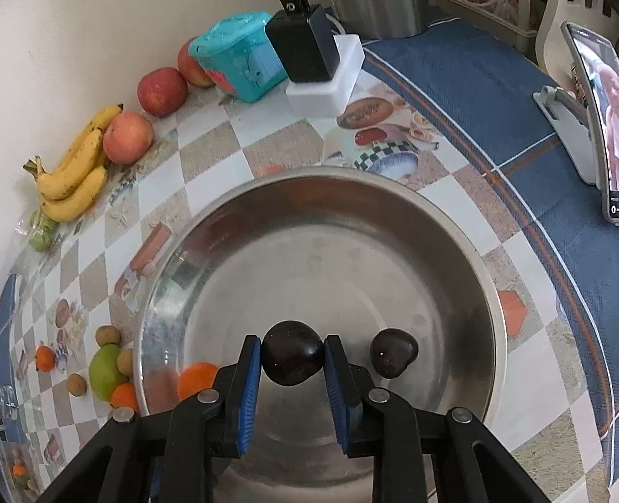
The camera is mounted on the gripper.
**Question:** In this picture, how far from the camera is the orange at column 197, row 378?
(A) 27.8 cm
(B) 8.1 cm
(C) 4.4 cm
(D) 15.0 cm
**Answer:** D

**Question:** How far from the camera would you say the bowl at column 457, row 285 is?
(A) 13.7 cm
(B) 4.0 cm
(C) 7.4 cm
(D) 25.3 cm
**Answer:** A

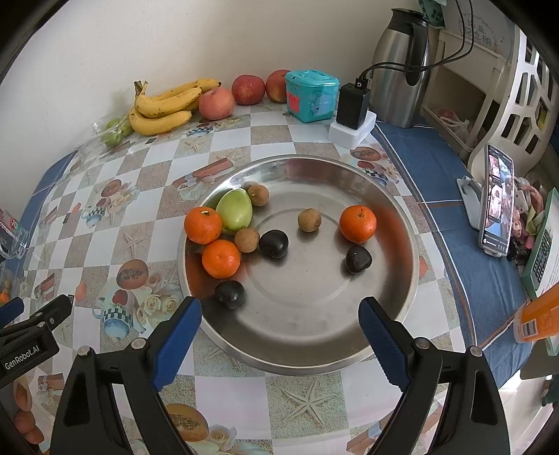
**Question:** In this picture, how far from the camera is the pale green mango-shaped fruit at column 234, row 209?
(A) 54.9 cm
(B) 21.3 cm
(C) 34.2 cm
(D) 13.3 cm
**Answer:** B

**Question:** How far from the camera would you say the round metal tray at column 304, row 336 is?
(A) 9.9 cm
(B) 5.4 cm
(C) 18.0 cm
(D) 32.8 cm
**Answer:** C

